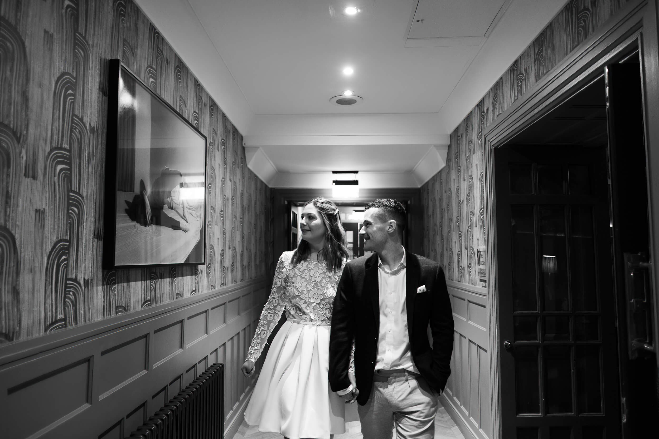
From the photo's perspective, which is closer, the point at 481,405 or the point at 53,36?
the point at 53,36

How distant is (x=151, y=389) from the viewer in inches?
76.6

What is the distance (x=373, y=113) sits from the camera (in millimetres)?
3920

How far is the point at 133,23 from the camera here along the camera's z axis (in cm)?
186

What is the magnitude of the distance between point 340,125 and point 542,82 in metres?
2.09

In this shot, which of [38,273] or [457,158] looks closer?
[38,273]

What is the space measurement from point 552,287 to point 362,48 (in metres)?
1.83

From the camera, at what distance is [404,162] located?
497cm

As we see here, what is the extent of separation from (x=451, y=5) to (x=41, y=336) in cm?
215

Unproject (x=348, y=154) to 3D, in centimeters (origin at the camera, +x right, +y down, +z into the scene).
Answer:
(19, -65, 447)

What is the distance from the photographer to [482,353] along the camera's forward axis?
123 inches

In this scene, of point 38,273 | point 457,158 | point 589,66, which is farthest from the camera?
point 457,158

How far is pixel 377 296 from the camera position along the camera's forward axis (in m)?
2.04

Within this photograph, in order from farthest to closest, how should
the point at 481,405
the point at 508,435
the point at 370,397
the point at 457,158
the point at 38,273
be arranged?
the point at 457,158 → the point at 481,405 → the point at 508,435 → the point at 370,397 → the point at 38,273

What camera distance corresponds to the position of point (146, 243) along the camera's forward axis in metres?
1.88

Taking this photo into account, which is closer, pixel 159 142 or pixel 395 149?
pixel 159 142

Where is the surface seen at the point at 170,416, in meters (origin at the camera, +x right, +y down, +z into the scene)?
(-0.66, 0.82, 1.87)

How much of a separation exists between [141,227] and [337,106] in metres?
2.23

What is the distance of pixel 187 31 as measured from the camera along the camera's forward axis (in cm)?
229

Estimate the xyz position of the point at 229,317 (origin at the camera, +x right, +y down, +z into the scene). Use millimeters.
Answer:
(-762, 751, 3410)

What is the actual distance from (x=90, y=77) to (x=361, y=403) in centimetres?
170

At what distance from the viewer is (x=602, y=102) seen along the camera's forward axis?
2.11m

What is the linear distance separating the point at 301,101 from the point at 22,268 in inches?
105
